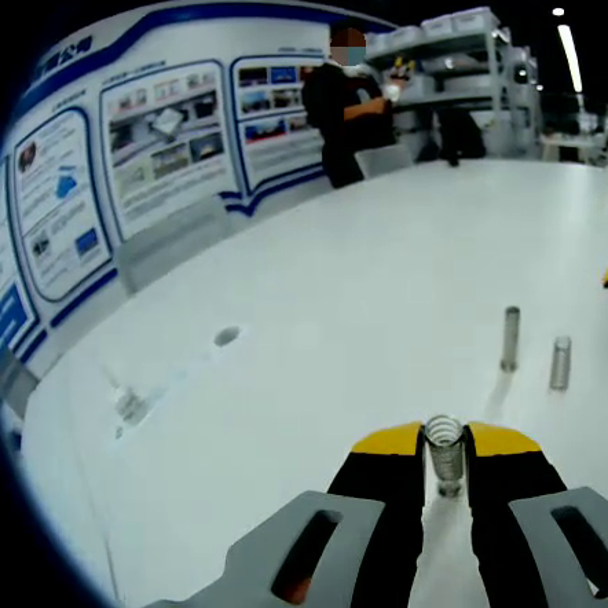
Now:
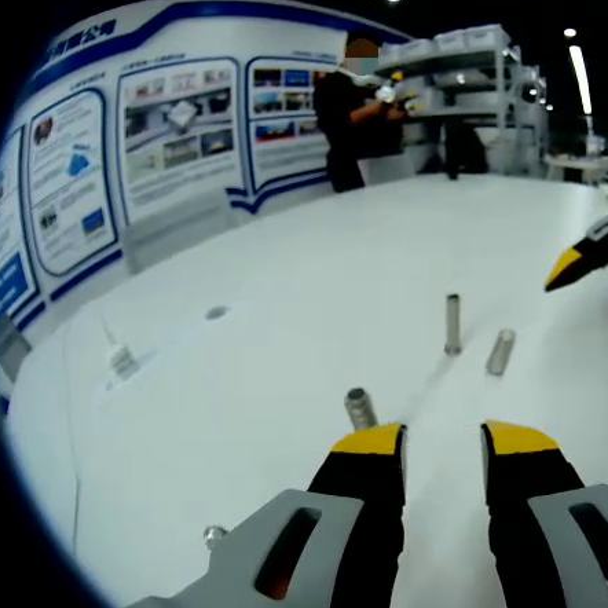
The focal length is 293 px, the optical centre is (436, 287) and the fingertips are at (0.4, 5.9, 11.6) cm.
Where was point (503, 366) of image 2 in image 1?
[565, 378]
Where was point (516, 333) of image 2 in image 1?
[571, 339]
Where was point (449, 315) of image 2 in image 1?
[506, 330]
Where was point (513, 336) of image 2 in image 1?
[569, 342]
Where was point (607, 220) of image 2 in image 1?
out of view
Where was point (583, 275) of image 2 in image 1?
out of view
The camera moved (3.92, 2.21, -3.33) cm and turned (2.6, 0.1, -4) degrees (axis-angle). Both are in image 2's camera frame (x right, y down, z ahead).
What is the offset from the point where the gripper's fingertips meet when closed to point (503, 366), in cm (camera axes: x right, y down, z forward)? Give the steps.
In image 1: (565, 378)
Lens distortion: too large to triangulate
Depth ~ 24.1 cm
Right of the camera ~ 5.7 cm
Down from the camera ~ 6.8 cm
Offset = (right, down, depth) - fingertips = (5.7, 6.8, 24.1) - (0.4, 5.9, 11.6) = (5.3, 0.9, 12.5) cm
Is that point where the fingertips would close? no
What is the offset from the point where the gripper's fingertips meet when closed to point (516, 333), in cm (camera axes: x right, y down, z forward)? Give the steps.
In image 1: (571, 339)
Lens distortion: too large to triangulate
Depth ~ 28.8 cm
Right of the camera ~ 8.1 cm
Down from the camera ~ 4.7 cm
Offset = (right, down, depth) - fingertips = (8.1, 4.7, 28.8) - (0.4, 5.9, 11.6) = (7.7, -1.2, 17.2) cm
Is that point where the fingertips would close? no
